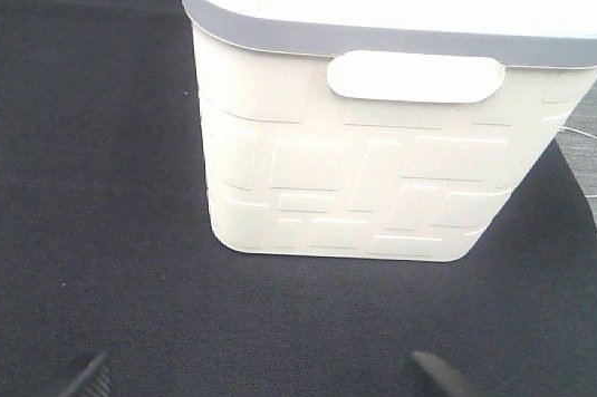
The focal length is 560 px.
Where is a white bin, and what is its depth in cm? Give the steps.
Location: (377, 145)
Edges: (202, 131), (558, 131)
Size in pixels = 558 − 202 = 356 px
Real size ≈ 20.8 cm
Distance from the camera = focal length × real size ÷ size in pixels = 560 × 20.8 ÷ 356 = 32.7 cm
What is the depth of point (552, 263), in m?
0.464
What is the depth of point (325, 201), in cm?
38.2
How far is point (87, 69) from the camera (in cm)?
58.3
